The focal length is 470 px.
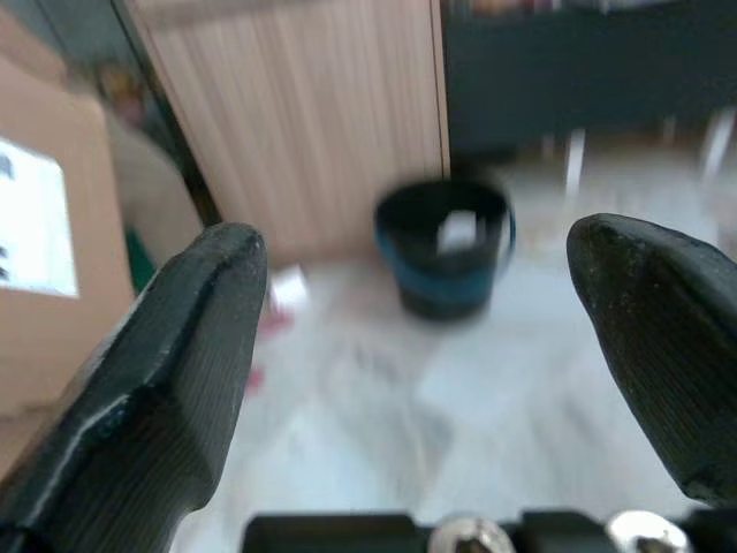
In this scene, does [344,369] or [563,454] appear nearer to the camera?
[563,454]

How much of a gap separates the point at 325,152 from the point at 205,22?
1.151 ft

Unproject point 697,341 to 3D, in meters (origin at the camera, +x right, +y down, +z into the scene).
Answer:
(0.046, 0.010, 0.064)

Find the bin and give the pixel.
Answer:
(448, 247)

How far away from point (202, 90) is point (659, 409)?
107.4 cm

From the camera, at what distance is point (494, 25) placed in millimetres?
1050

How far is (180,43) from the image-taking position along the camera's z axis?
0.930m

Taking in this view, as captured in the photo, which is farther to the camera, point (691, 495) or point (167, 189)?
point (167, 189)

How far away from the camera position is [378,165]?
1.110 m

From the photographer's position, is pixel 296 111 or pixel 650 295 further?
pixel 296 111

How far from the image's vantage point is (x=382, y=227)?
1.075 m

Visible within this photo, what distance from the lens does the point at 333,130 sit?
1.052m

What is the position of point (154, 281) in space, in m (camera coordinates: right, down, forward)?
(-0.032, 0.002, 0.071)

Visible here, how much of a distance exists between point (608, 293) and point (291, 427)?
38.38 inches

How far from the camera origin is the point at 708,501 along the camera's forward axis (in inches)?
2.61

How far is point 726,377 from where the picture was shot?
0.060 meters

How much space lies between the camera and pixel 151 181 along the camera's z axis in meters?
0.878

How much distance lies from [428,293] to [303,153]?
1.429 feet
